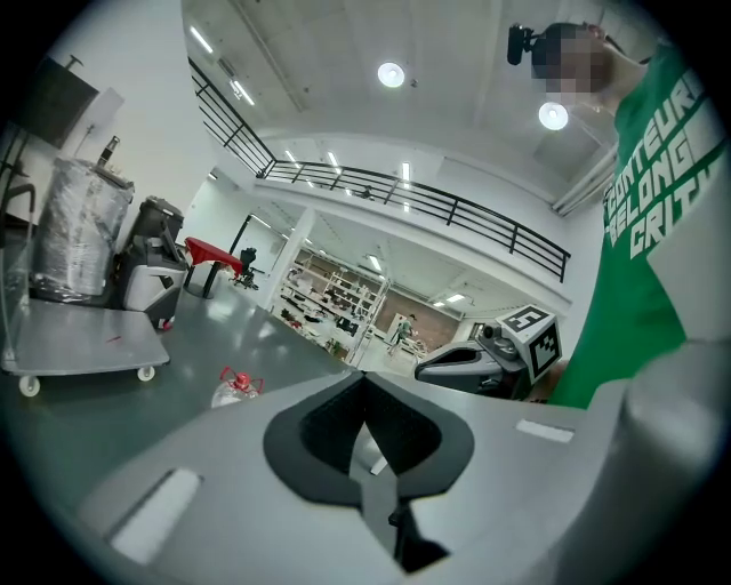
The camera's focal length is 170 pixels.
Is the camera more than 1.1 feet away from the jug seen at (238, 387)?
Yes
What's the distance to the surface at (342, 207) from the camera position in feet? No need to be exact. Answer in a sentence.
The estimated depth of the surface at (342, 207) from the camera is 10 feet.
Is it the surface at (473, 325) or the surface at (446, 166) that's closer to the camera? Answer in a sentence.
Between the surface at (473, 325) and the surface at (446, 166), the one more in the foreground is the surface at (446, 166).
